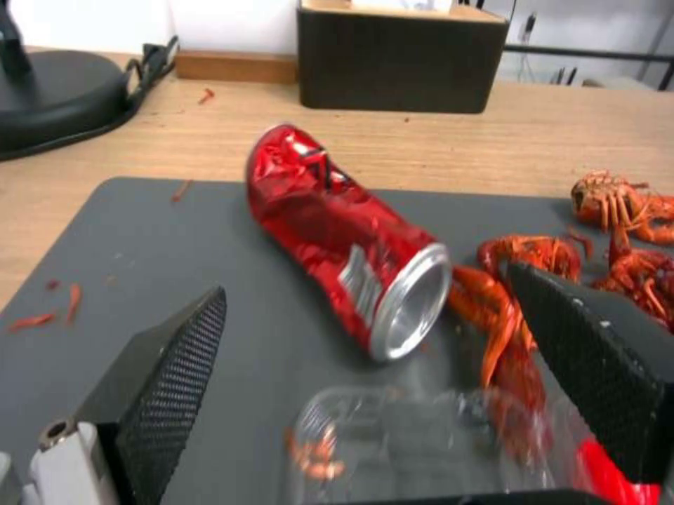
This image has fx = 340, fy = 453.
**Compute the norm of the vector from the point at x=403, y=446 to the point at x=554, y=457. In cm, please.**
I get 5.9cm.

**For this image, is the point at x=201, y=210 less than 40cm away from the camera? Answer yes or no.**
yes

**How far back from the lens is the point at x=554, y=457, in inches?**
It's 5.2in away.

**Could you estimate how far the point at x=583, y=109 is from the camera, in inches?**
17.4in from the camera.

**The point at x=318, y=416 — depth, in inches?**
About 6.3in.

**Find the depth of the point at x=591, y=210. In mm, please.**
About 266mm.

